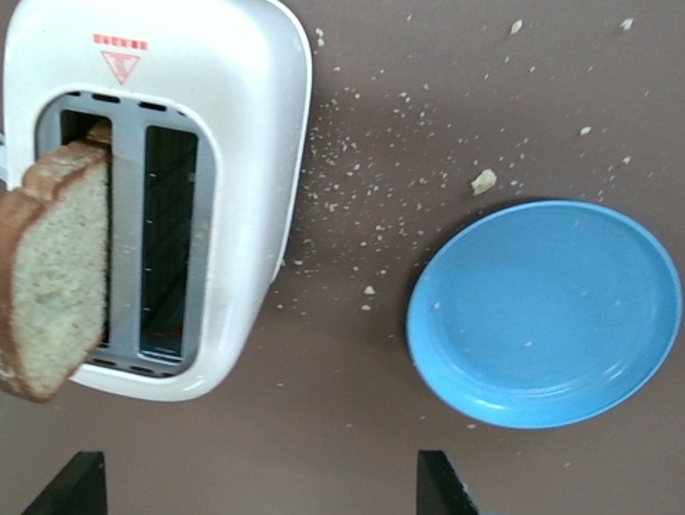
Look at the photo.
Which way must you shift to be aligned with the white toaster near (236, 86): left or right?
Left for the white toaster near (236, 86).
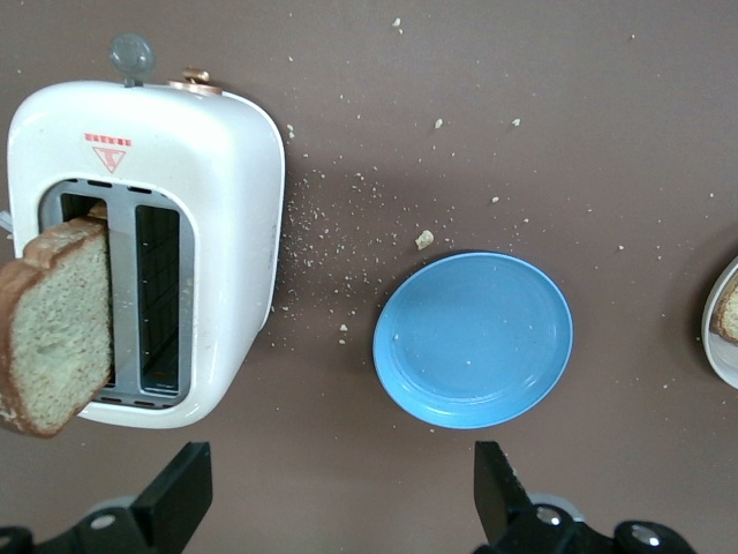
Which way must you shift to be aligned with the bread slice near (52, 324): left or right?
Left for the bread slice near (52, 324).
